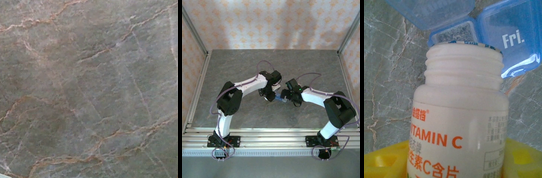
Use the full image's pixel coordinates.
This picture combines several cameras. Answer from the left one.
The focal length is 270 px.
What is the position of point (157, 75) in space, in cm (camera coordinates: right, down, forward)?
(2.3, -0.5, 9.6)

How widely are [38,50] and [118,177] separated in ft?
0.182

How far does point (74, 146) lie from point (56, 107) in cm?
1.6

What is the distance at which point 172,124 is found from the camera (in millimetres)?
98

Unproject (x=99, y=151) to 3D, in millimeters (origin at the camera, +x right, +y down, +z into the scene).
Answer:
(4, 23, 101)

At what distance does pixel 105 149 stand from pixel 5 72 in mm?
47

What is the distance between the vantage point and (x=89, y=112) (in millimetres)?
99

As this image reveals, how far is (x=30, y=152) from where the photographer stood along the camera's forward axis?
10.3 cm

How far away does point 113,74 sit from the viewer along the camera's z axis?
9.7cm

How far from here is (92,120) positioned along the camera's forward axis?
100 millimetres

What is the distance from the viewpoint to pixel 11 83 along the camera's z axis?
0.100m

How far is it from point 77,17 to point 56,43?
12mm

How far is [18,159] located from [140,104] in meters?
0.052

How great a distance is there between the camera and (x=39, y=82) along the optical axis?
0.099 m

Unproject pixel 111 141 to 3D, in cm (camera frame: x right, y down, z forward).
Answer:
(0.8, 1.9, 10.0)

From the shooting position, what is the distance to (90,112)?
0.326 feet

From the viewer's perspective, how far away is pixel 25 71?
0.325ft

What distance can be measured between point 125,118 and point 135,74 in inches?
0.63
